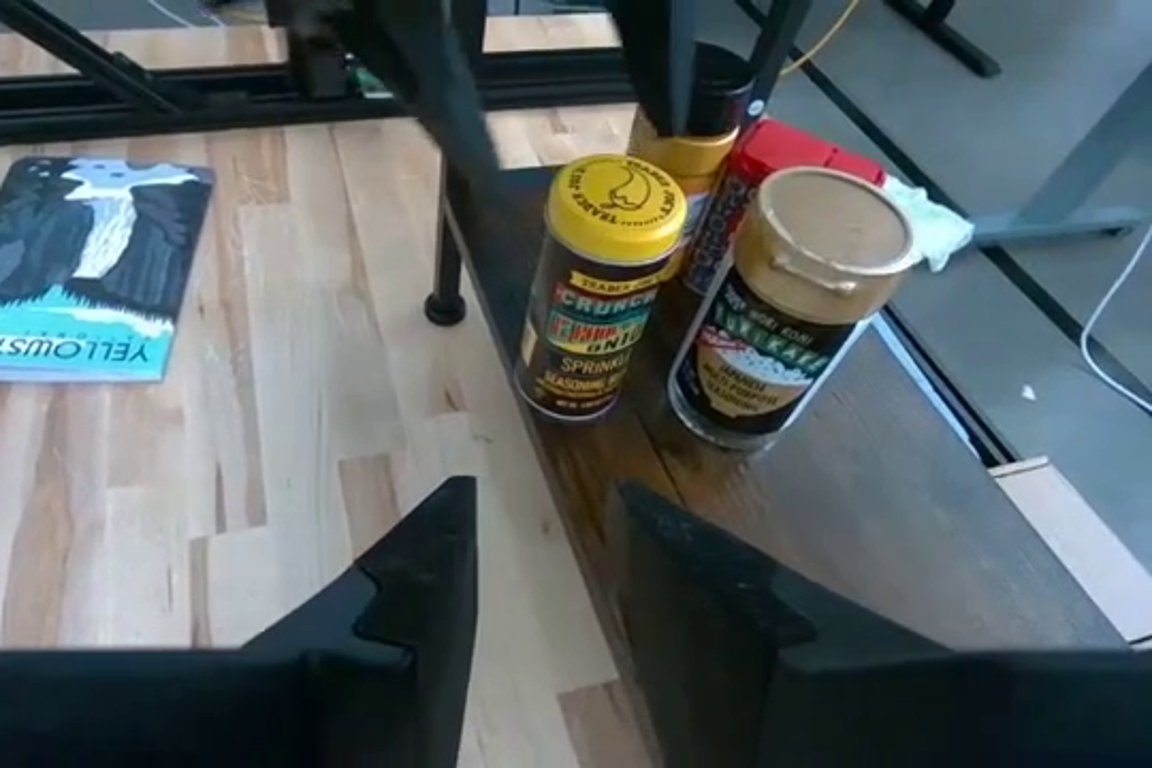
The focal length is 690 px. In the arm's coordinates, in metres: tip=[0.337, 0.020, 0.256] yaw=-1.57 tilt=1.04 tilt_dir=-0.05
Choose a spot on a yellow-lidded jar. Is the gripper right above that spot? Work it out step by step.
Yellow-lidded jar: at (609, 278)
Going straight down, the gripper lands: below the image
Error right in the image: about 0.040 m
Error up in the image: about 0.132 m
Image right, in the arm's axes = (cos(yaw), sin(yaw)) = (cos(-1.57), sin(-1.57)) = (0.001, -1.000)
Image up, in the arm's axes = (-sin(yaw), cos(yaw)) = (1.000, 0.001)
Move = error right * image right + error up * image up = 0.040 * (0.001, -1.000) + 0.132 * (1.000, 0.001) = (0.132, -0.040) m
New position = tip + move = (0.337, 0.020) + (0.132, -0.040) = (0.469, -0.020) m
Length of the move = sqrt(0.132^2 + (-0.040)^2) = 0.138 m
Lined up (within 0.02 m)? 0.138 >= 0.02, so no
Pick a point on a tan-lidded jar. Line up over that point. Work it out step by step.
Tan-lidded jar: at (790, 299)
Going straight down, the gripper lands: below the image
Error right in the image: about 0.102 m
Error up in the image: about 0.121 m
Image right, in the arm's axes = (cos(yaw), sin(yaw)) = (cos(-1.57), sin(-1.57)) = (0.001, -1.000)
Image up, in the arm's axes = (-sin(yaw), cos(yaw)) = (1.000, 0.001)
Move = error right * image right + error up * image up = 0.102 * (0.001, -1.000) + 0.121 * (1.000, 0.001) = (0.121, -0.102) m
New position = tip + move = (0.337, 0.020) + (0.121, -0.102) = (0.458, -0.082) m
Length of the move = sqrt(0.121^2 + (-0.102)^2) = 0.158 m
Lined up already (within 0.02 m)? 0.158 >= 0.02, so no
